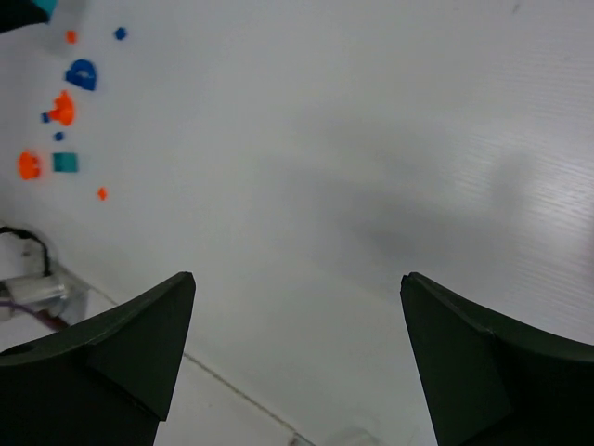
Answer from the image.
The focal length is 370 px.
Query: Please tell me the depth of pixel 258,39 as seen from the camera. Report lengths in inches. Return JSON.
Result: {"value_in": 15.8}
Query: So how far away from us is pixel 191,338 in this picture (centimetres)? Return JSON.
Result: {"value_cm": 50.5}
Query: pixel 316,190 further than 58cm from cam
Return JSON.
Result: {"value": false}
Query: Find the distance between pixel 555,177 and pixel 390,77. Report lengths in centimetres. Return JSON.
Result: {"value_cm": 16.5}
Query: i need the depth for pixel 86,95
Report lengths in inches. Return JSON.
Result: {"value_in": 21.9}
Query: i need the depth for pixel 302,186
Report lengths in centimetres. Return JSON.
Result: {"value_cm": 39.7}
